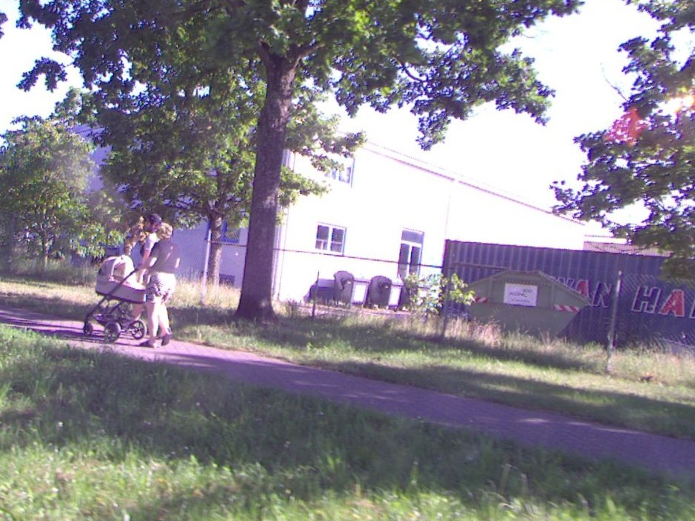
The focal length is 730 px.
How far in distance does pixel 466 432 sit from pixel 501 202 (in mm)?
36183

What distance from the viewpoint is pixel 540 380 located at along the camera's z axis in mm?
10889

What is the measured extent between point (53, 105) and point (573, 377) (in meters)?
33.3

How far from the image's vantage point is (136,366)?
7.45 metres

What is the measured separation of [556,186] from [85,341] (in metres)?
10.4

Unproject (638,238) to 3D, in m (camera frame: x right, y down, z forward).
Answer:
(6.17, -0.45, 16.78)

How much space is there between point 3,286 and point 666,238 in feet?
44.4

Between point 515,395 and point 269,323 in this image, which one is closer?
point 515,395

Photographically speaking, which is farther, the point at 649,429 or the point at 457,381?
the point at 457,381

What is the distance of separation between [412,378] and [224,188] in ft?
41.0

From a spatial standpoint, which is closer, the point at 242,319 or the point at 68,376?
the point at 68,376

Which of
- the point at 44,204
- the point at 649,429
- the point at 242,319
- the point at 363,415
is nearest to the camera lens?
the point at 363,415

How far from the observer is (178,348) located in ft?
32.5

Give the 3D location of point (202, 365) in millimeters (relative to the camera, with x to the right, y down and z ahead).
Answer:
(-1788, 1241, 8808)

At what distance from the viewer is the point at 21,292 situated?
14.9 meters

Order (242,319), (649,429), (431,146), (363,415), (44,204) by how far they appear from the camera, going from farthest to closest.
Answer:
(44,204) → (431,146) → (242,319) → (649,429) → (363,415)

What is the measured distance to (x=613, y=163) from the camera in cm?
1703

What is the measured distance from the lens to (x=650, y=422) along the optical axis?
27.8 feet

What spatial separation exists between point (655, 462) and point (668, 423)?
6.13ft

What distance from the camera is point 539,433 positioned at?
288 inches

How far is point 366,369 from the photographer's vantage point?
971 centimetres

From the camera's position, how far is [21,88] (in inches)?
557

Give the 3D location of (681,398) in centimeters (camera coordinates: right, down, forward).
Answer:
(487, 198, 1157)
